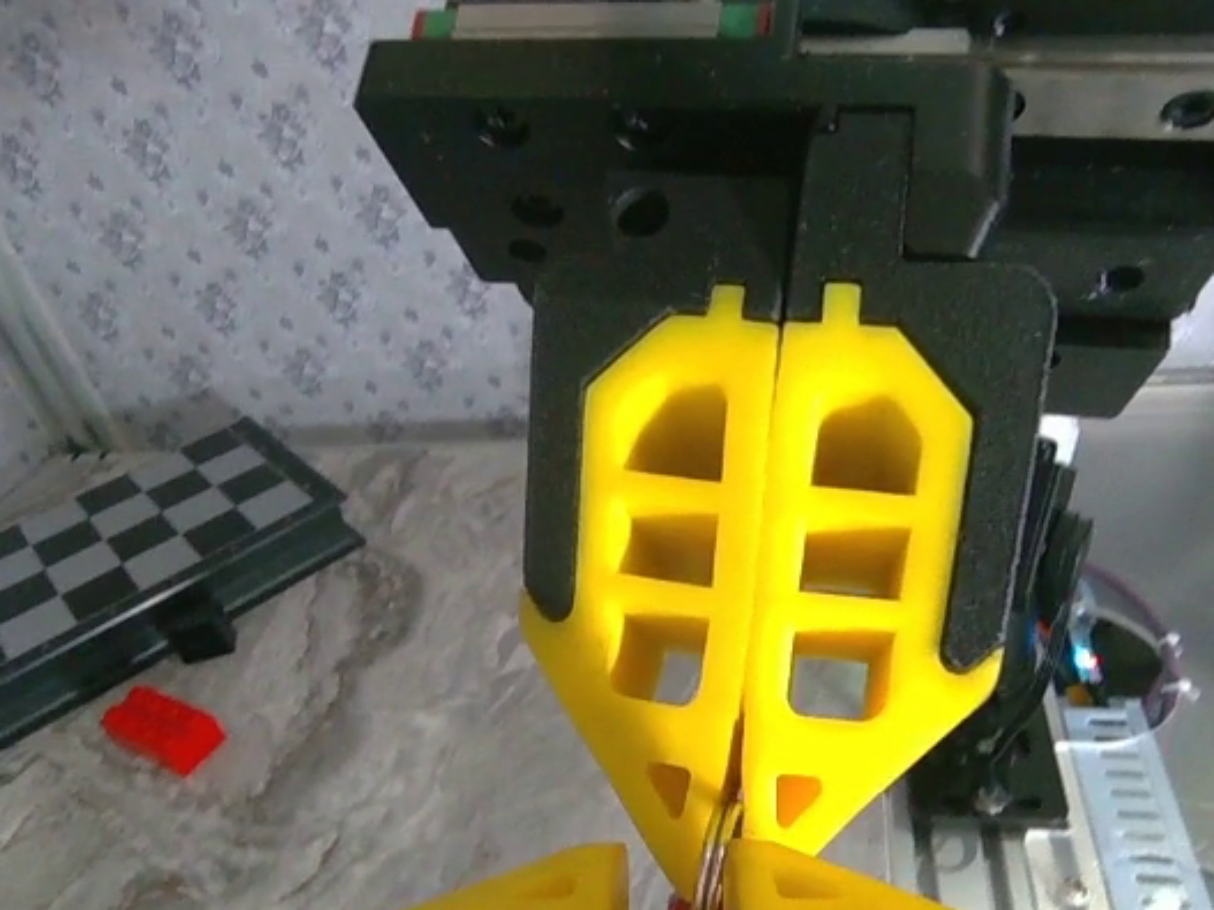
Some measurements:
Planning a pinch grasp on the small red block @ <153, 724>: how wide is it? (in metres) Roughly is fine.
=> Approx. 0.03 m.
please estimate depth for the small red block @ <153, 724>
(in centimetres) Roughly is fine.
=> Approx. 50 cm.
